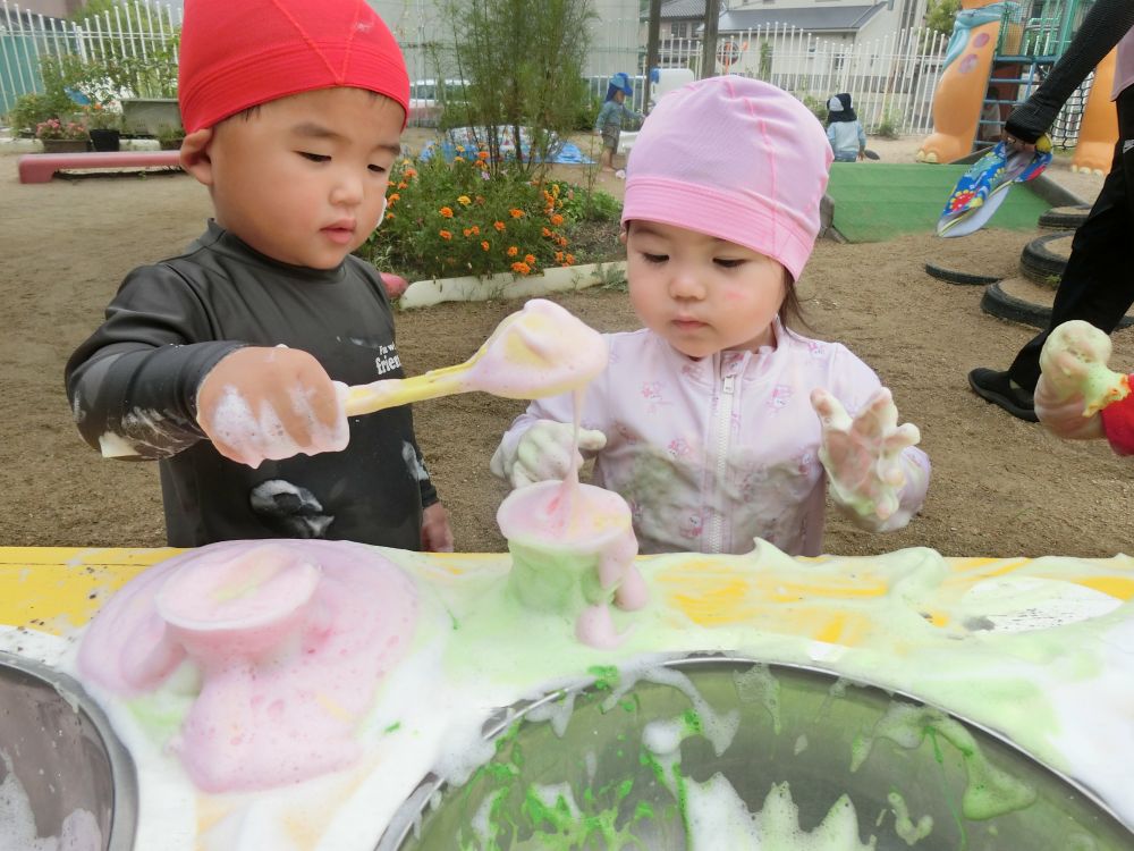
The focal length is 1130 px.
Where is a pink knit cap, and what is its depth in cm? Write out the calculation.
Location: (731, 167)
Opposite edges: (639, 137), (822, 196)
Apparent size = √((822 - 639)² + (196 - 137)²) = 192 px
Real size ≈ 18.0 cm
Distance from the camera = focal length × real size / apparent size = 1130 × 18.0 / 192 = 105.9 cm
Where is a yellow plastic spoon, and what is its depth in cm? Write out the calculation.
Location: (504, 362)
Opposite edges: (345, 405), (601, 337)
Apparent size = √((601 - 345)² + (405 - 337)²) = 265 px
Real size ≈ 19.8 cm
Distance from the camera = focal length × real size / apparent size = 1130 × 19.8 / 265 = 84.4 cm
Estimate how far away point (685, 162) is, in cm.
105.0
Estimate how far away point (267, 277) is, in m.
1.088
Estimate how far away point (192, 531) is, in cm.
110.1
